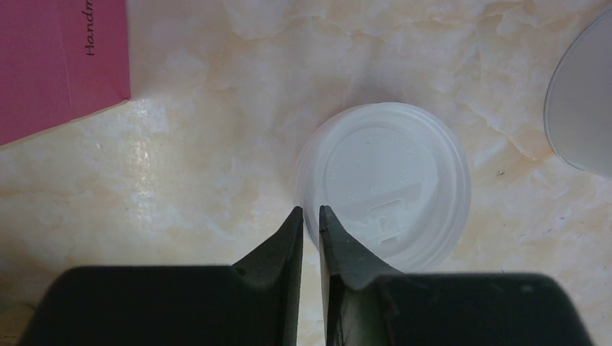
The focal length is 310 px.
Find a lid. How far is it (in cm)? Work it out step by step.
Pixel: (383, 166)
Edges: (298, 158), (469, 205)
Size in the image = √((469 − 298)² + (205 − 158)²) = 177 px
True size ≈ 10.4 cm
Distance from the camera = focal length × true size ÷ size in the image = 310 × 10.4 ÷ 177 = 18.2 cm
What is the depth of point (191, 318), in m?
0.03
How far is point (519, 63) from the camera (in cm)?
18.1
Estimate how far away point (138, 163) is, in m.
0.18
